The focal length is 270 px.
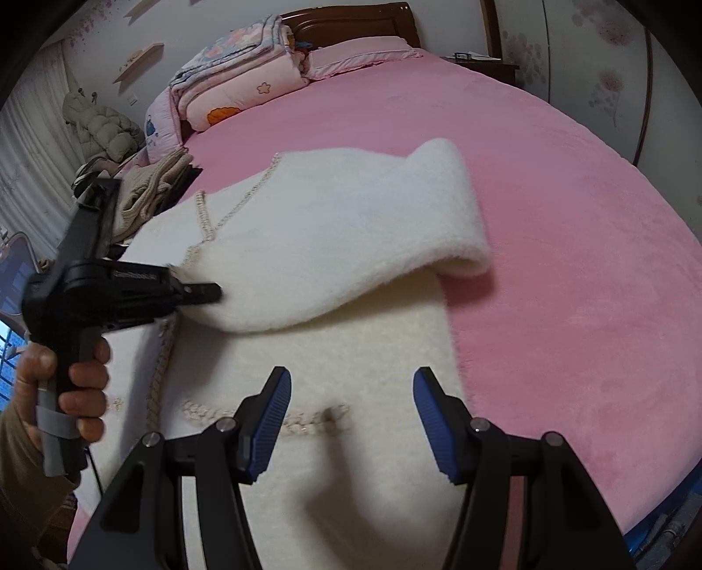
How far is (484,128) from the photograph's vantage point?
39.9cm

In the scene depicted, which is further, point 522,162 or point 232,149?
point 232,149

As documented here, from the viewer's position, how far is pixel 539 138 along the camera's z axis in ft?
1.160

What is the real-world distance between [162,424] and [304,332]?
176 millimetres

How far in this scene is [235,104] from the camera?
0.962 metres

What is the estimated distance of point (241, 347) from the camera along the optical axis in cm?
22.6

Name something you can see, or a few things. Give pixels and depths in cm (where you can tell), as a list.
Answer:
- padded jacket [105,127]
- large white fluffy garment [334,228]
- pink bed [571,272]: 19.8 cm
- knitted beige garment [149,193]: 45.1 cm
- pillow [237,83]: 88.6 cm

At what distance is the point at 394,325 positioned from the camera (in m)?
0.206

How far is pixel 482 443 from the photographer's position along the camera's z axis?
6.6 cm

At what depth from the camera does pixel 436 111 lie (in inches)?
18.96

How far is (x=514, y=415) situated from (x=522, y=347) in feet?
0.182

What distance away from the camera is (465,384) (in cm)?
17.7

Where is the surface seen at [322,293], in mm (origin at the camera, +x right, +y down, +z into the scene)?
(-24, -6, 213)

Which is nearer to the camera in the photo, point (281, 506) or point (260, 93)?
point (281, 506)

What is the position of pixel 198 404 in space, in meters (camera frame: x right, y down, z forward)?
(-0.139, 0.093, 0.202)

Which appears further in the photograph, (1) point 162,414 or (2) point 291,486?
(1) point 162,414

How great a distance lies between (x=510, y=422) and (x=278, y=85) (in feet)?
4.699

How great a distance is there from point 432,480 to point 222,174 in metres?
0.706
